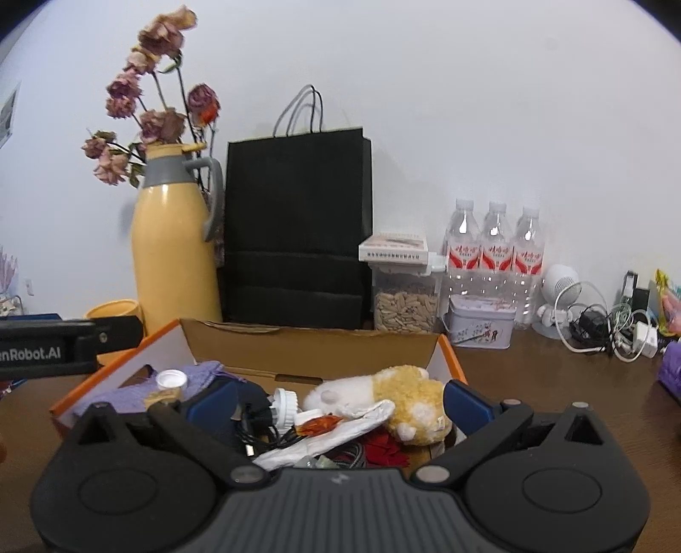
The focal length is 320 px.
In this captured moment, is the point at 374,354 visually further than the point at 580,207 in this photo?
No

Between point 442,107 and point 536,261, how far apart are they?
32.7 cm

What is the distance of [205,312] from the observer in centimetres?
46.4

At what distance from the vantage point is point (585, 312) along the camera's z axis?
483mm

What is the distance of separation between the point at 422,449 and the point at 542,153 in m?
0.561

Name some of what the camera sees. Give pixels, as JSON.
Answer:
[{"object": "yellow-and-white plush toy", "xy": [395, 395]}]

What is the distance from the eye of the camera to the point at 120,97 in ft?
1.157

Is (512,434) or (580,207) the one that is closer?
(512,434)

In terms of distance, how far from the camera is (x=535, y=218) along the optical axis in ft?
1.550

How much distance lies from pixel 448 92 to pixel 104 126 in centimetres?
94.0

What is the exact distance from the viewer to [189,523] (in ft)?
0.126

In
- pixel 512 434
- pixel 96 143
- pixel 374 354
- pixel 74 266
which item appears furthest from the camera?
pixel 74 266

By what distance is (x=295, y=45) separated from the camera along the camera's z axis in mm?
486

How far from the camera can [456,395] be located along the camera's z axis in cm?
11.9

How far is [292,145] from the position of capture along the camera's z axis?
1.520 ft

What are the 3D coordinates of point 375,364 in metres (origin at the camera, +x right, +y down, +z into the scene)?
(0.039, 0.065, 0.352)

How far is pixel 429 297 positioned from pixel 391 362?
15.8cm

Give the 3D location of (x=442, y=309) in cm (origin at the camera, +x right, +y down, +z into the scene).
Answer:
(17.5, 0.4, 52.6)
